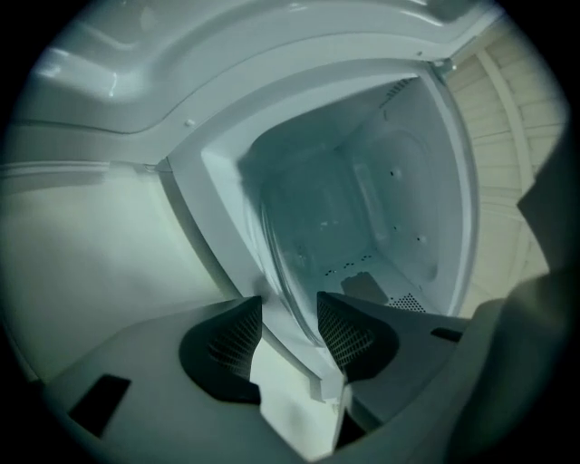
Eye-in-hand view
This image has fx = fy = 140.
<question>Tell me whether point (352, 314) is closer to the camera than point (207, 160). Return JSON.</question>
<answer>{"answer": true}</answer>
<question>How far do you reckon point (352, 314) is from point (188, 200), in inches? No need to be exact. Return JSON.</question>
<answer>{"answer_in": 5}</answer>
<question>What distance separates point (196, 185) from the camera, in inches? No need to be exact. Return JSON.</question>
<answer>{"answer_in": 3}</answer>
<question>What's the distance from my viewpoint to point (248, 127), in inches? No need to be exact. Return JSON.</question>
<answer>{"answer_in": 3}</answer>
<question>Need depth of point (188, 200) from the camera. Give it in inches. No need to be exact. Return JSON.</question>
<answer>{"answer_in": 3}</answer>
